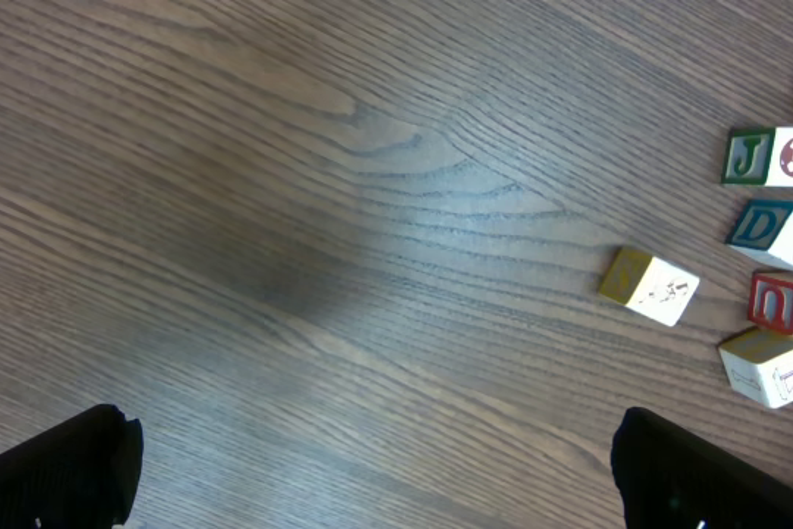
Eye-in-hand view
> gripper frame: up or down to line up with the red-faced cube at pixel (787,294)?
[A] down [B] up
A
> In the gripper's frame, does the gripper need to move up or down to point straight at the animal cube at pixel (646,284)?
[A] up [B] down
B
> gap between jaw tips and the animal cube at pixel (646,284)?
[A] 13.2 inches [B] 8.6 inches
B
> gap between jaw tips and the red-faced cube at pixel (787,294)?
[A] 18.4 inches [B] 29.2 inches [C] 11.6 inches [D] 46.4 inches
C
